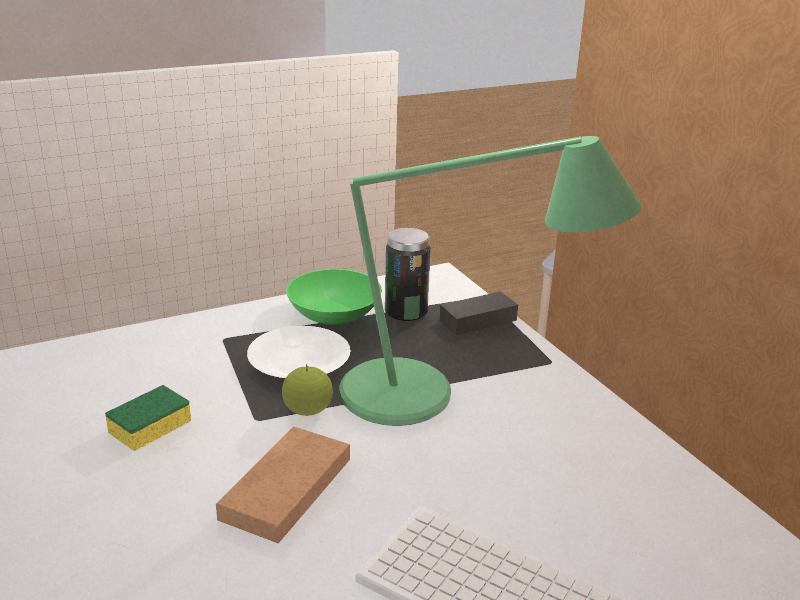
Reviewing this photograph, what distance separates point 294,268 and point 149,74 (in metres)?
0.485

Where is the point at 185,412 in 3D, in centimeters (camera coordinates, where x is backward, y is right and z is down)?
(-114.9, -28.4, 14.9)

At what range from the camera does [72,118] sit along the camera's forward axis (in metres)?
1.459

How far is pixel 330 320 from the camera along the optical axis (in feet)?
4.480

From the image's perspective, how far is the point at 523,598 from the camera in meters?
0.883

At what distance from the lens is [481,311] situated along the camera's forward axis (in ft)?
4.582

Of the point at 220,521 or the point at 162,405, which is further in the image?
the point at 162,405

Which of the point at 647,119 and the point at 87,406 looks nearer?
the point at 87,406

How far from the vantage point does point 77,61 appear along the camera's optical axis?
447.1 centimetres

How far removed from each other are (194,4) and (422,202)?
6.452ft

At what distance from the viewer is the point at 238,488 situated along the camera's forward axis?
39.59 inches

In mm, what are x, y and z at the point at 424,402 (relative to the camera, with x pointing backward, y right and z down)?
(-1185, 33, 140)

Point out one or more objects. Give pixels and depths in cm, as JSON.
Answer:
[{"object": "sponge", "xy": [148, 417], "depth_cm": 111.3}, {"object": "plate", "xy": [298, 350], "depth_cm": 132.4}]

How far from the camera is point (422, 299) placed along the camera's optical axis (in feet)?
4.627

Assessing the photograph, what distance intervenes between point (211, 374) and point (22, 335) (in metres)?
0.520

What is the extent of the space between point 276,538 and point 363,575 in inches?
4.53

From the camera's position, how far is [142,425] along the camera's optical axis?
1098mm

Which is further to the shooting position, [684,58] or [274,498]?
[684,58]
